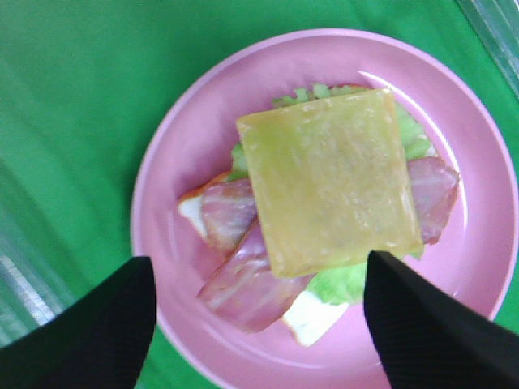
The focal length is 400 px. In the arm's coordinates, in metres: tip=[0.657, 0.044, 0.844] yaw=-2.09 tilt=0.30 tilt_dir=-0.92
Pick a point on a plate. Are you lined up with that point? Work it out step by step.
Plate: pixel (471, 262)
Spot straight below the gripper: (233, 224)
Offset right in the image ≈ 0.143 m
Offset up in the image ≈ -0.027 m
Image right, in the arm's axes = (cos(yaw), sin(yaw)) = (cos(-2.09), sin(-2.09)) = (-0.496, -0.868)
Image up, in the arm's axes = (-sin(yaw), cos(yaw)) = (0.868, -0.496)
Move = offset right × image right + offset up × image up = 0.143 × (-0.496, -0.868) + (-0.027) × (0.868, -0.496) = (-0.094, -0.111) m
New position = tip + move = (0.657, 0.044) + (-0.094, -0.111) = (0.563, -0.067) m
Distance to move = √((-0.094)² + (-0.111)²) = 0.145 m
Lined up (within 0.02 m)? 0.145 ≥ 0.02, so no
